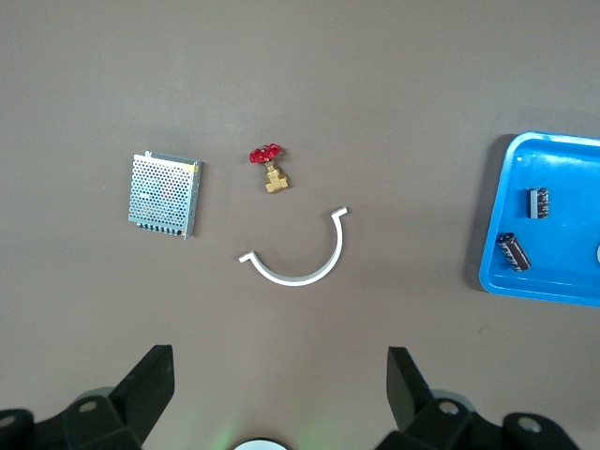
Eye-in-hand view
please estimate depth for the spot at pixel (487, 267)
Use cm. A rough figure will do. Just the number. 59
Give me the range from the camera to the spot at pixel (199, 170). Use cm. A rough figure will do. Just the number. 60
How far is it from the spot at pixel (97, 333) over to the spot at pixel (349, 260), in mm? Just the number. 491
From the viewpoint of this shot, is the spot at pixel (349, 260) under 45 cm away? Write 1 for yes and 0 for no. 0
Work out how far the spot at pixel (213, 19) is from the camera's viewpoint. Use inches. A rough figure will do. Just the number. 22
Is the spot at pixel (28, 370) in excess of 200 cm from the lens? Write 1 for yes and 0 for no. 0
